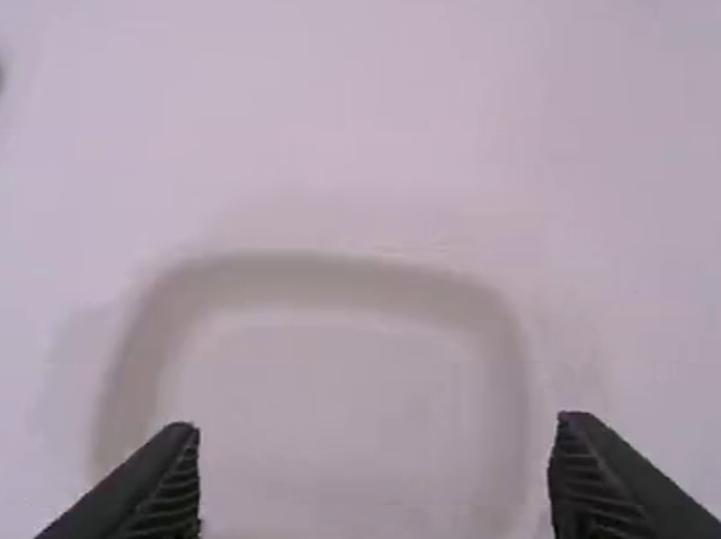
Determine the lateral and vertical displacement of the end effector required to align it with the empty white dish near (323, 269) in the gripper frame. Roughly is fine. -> 3 cm to the left / 11 cm down
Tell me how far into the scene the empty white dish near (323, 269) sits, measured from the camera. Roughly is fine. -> 34 cm
